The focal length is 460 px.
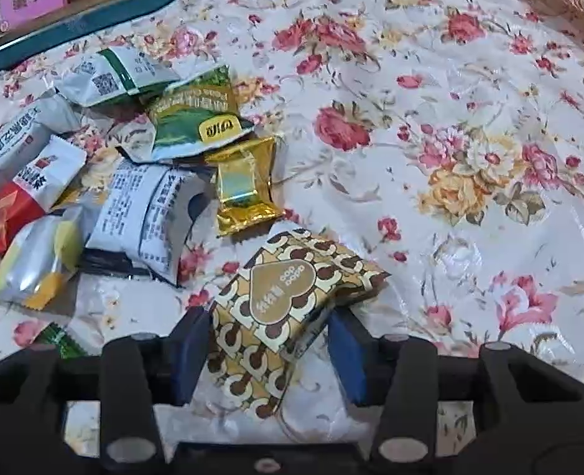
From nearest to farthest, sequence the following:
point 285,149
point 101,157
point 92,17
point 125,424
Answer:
1. point 125,424
2. point 285,149
3. point 101,157
4. point 92,17

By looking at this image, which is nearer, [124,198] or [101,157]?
[124,198]

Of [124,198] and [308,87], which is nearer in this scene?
[124,198]

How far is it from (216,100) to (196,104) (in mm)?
14

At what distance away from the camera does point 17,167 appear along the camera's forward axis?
0.783ft

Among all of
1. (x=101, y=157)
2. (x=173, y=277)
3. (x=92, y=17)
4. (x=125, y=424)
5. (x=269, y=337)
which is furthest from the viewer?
(x=92, y=17)

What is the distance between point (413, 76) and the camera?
235 mm

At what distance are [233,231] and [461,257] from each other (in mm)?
93

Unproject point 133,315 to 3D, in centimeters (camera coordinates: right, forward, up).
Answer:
(-6.6, 18.6, -3.3)

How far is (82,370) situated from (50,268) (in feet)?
0.379

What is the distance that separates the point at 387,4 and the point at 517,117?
12.4 cm

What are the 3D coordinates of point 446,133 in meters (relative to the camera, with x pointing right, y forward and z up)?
(0.075, 0.211, 0.049)

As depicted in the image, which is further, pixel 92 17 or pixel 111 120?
pixel 92 17

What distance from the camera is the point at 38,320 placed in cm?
19.1

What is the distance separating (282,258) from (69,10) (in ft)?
0.955

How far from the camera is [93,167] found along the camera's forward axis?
232 millimetres

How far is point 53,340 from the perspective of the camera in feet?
0.576

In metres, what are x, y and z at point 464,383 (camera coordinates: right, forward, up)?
(0.036, 0.088, -0.031)

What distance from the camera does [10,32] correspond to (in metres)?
0.302

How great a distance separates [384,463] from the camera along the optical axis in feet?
0.184

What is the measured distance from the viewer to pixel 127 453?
0.182ft

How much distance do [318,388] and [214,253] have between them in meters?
0.074

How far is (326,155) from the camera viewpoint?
20.9 centimetres
